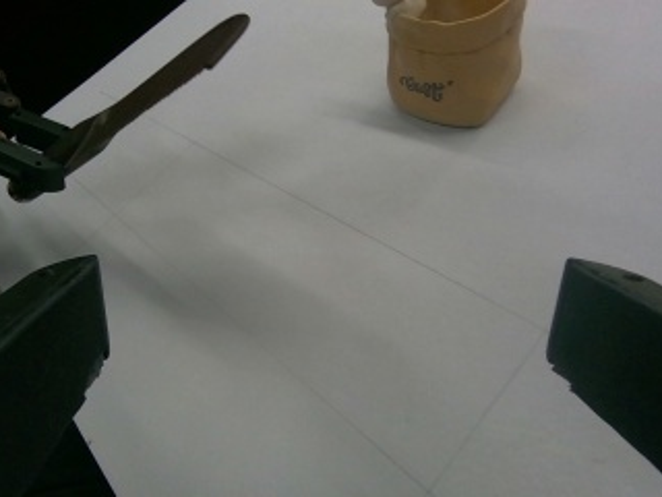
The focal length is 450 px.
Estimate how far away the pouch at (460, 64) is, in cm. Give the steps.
Physical size ≈ 8.0 cm
Endpoints: (387, 64), (520, 64)
Size in pixels = 520 − 387 = 133 px
Depth = focal length × physical size / size in pixels = 450 × 8.0 / 133 = 27.1 cm
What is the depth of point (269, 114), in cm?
38.1
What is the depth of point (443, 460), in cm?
19.5
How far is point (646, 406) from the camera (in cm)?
7.2
